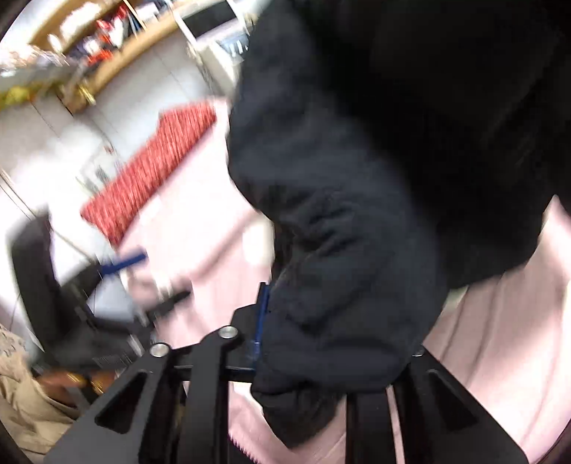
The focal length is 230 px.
Point 448,320 — depth? Answer in a sentence.
Answer: I'd say 151 mm.
If you measured straight from point 461,314 to point 448,320 with a ruler, what would you get? Tell me briefly.
Answer: 15 mm or so.
I'd like to know how much farther point 461,314 is than point 269,397 from where the camera is. Tell me briefly.
Answer: 85 mm.
